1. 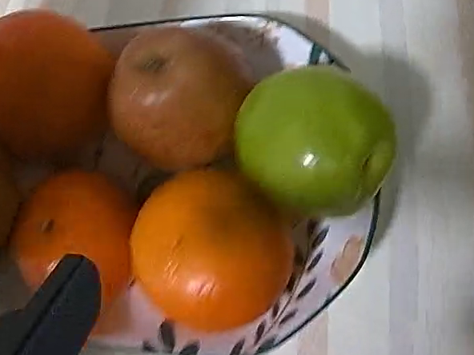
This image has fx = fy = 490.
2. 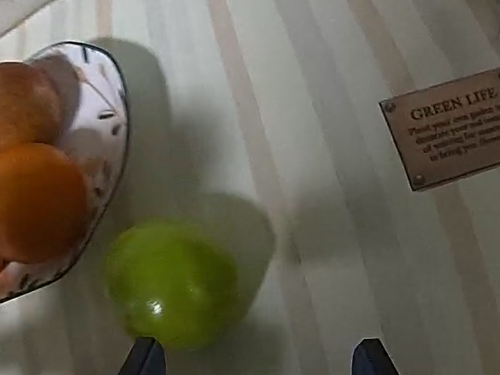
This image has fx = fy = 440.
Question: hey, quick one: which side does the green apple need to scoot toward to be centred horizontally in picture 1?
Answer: left

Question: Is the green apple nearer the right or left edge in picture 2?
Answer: left

